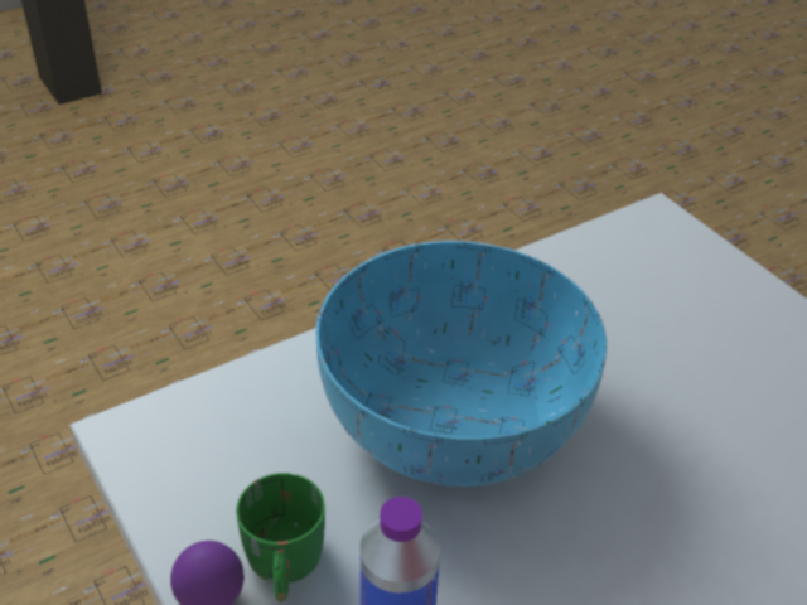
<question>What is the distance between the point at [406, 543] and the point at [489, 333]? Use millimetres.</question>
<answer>337</answer>
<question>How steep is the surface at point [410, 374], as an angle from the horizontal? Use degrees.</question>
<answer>0</answer>
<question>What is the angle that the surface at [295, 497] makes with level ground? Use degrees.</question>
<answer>87</answer>
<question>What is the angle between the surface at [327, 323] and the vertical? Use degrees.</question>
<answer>4</answer>
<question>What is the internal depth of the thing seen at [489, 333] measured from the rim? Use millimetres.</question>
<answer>108</answer>
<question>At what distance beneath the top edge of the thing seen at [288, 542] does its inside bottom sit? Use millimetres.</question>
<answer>57</answer>
